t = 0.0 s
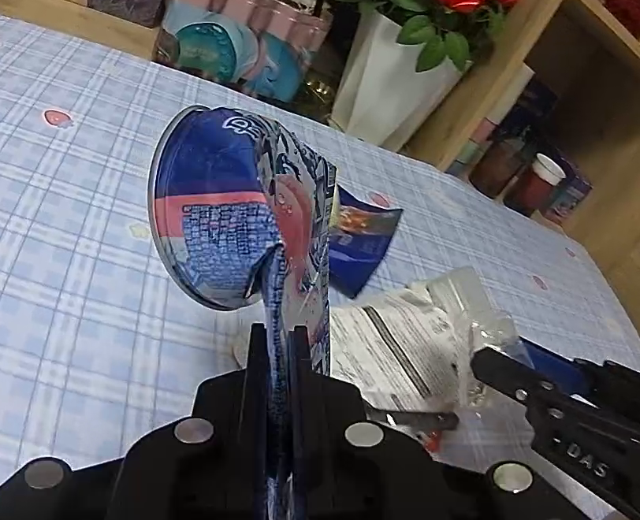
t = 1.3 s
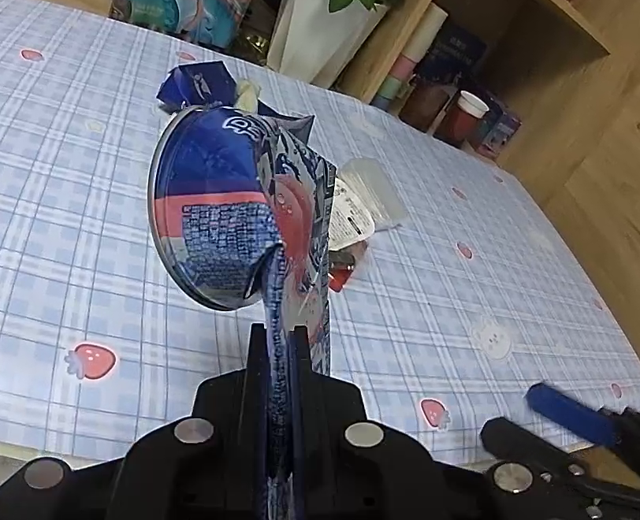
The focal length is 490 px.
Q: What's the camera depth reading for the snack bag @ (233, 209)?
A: Approximately 13cm.
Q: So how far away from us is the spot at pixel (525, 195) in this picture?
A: Approximately 92cm.
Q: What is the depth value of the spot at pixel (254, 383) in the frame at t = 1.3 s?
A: Approximately 10cm.
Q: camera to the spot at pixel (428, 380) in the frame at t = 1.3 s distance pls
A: Approximately 39cm.
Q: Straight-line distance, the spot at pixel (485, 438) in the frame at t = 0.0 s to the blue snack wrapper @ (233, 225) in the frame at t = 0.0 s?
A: Approximately 33cm.
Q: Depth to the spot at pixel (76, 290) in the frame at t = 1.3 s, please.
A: Approximately 28cm.
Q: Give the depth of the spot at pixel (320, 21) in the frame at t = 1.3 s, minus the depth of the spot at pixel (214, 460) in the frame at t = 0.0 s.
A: 61cm.
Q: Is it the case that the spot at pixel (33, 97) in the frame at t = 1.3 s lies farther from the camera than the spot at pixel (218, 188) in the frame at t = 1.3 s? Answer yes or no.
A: Yes.
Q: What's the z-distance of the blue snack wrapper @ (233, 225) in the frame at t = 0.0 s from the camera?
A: Approximately 13cm.
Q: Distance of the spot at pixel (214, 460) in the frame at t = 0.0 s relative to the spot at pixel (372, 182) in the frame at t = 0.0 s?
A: Approximately 52cm.
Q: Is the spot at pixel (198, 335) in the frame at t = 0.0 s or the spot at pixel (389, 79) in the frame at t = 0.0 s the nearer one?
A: The spot at pixel (198, 335) in the frame at t = 0.0 s.
